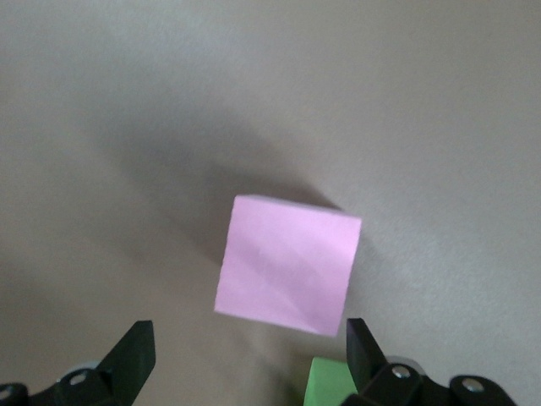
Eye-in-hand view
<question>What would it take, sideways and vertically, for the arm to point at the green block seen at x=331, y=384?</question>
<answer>right: 4.5 cm / down: 4.8 cm</answer>
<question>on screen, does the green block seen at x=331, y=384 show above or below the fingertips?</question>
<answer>below</answer>
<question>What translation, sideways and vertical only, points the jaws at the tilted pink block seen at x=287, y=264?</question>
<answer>right: 1.8 cm / up: 3.1 cm</answer>
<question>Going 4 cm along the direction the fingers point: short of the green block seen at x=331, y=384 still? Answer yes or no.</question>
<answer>no</answer>
